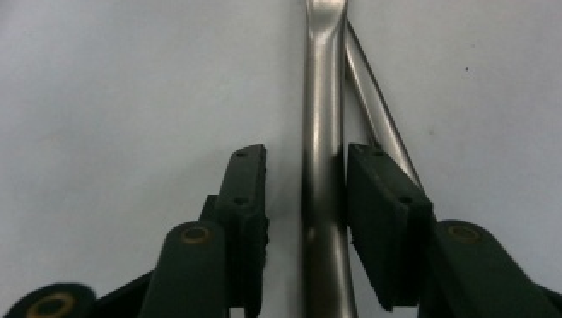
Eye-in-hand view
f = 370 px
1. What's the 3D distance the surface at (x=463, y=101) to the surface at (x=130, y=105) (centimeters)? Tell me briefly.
The distance is about 10.1 centimeters.
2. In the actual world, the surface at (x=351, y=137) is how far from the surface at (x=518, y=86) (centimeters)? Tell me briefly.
Roughly 5.4 centimeters.
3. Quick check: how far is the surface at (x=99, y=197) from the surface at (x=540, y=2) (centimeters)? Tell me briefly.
That's roughly 14.7 centimeters.
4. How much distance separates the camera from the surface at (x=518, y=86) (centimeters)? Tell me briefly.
Looks like 11.3 centimeters.
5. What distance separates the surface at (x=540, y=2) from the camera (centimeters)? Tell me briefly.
Somewhere near 11.3 centimeters.
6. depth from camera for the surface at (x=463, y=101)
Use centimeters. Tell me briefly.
11.3 centimeters, roughly.
